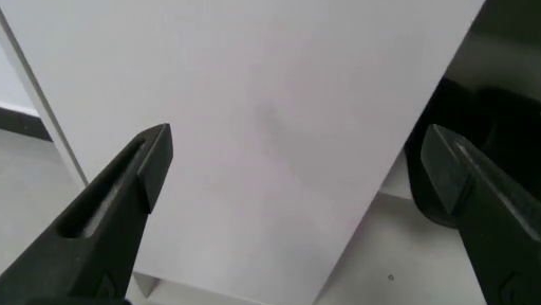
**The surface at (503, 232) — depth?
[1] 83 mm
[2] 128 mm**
1

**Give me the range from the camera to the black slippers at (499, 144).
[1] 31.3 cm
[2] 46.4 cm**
1

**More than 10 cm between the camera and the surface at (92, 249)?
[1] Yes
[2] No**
2

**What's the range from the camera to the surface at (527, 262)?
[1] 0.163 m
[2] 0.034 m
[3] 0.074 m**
3

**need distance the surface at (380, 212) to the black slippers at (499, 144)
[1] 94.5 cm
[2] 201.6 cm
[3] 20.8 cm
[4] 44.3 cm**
3

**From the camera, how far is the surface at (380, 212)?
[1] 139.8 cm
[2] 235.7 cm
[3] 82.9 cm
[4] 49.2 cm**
4

